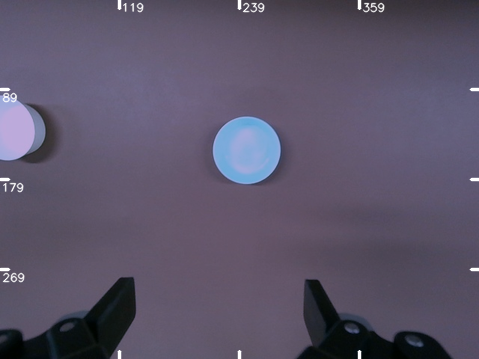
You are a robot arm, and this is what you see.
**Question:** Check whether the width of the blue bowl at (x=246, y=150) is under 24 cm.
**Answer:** yep

